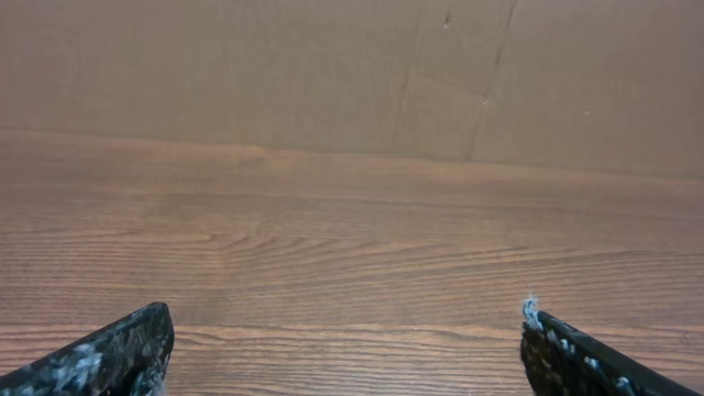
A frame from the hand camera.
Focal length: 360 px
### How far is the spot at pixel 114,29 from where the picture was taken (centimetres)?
51.1 centimetres

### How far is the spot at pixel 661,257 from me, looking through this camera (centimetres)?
45.1 centimetres

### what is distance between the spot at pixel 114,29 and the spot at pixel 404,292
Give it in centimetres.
54.3 centimetres

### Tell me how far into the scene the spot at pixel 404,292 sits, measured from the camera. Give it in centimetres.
34.6 centimetres

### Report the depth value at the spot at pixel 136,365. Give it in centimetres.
8.0 centimetres

